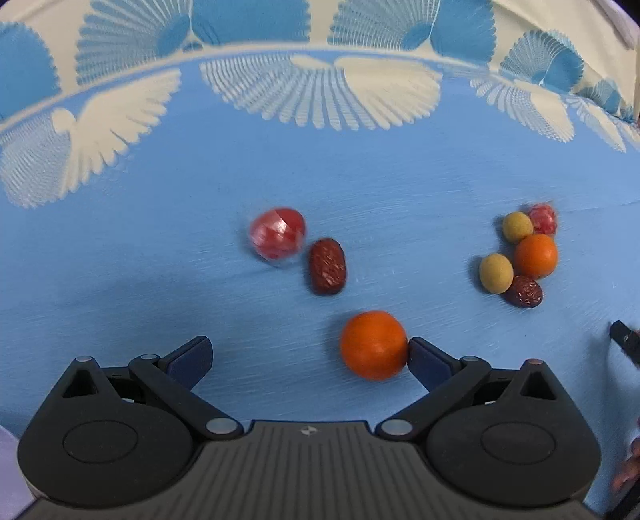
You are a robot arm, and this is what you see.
What width must the gripper clear to close on the dark red date?
about 2.1 centimeters
How long is the dark red date from one end to the other?
about 3.3 centimeters
Between the red wrapped fruit and the orange, which is at greater depth?
the red wrapped fruit
